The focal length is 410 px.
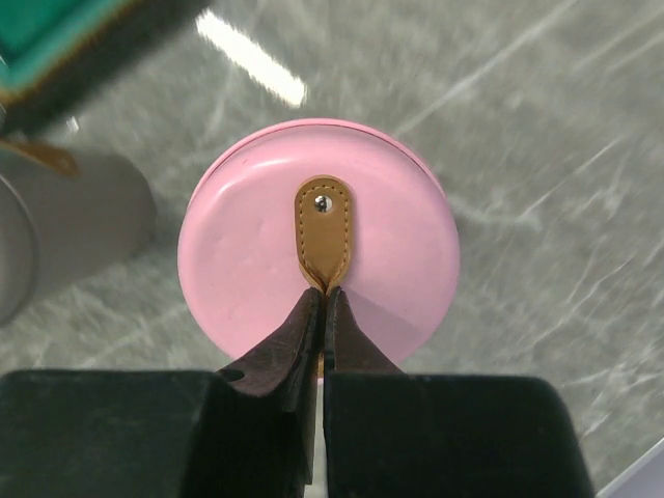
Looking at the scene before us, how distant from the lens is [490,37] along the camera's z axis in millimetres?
313

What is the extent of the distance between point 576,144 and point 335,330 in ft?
1.043

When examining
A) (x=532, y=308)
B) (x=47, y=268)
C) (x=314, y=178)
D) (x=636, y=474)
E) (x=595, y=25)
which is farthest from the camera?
(x=636, y=474)

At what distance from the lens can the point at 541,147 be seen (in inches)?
13.05

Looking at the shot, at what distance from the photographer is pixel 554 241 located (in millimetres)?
349

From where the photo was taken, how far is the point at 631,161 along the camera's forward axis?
33.2 centimetres

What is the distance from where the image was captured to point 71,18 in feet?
1.004

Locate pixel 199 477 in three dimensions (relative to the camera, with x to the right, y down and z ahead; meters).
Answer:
(-0.011, 0.018, 0.032)

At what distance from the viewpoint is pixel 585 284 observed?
1.174 feet

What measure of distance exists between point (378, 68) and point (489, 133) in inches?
4.07

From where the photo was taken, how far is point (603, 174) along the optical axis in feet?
1.100

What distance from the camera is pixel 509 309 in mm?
365

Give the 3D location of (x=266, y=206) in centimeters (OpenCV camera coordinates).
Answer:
(-2.5, -1.3, 13.7)

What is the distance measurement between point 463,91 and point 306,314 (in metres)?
0.275

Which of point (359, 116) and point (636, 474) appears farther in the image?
point (636, 474)

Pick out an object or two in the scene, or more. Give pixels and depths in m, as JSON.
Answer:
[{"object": "lid", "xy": [249, 259], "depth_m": 0.144}]

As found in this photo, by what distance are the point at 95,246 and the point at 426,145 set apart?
0.258m

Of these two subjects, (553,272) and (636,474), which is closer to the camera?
(553,272)
